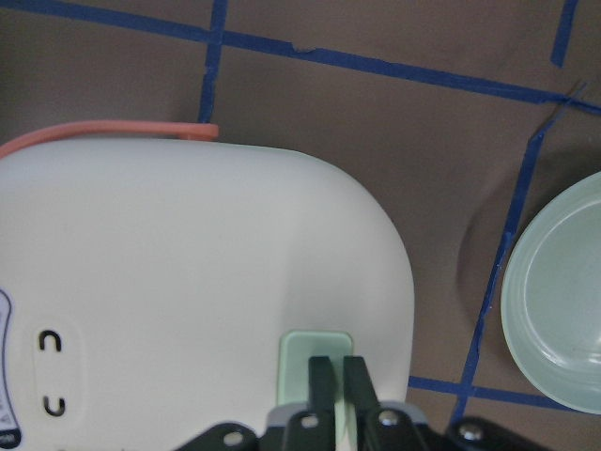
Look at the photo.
(1) distance from camera to the point at <9, 127>? Answer in centimetres.
Solution: About 32.0 centimetres from the camera.
(2) How far is the point at <574, 397> to the point at <9, 127>? Answer in centimetres.
Solution: Approximately 48.2 centimetres.
(3) Estimate the camera's range to the point at <547, 381>. Answer in centimetres.
Solution: Maybe 34.0 centimetres.
(4) Measure the point at <520, 339> to the point at <547, 381>, straight line. Answer in centimetres.
Solution: ~4.4 centimetres
(5) how far past the point at <160, 317> is the point at <520, 339>, depth-wise
Answer in centimetres.
Solution: It's 18.2 centimetres deeper.
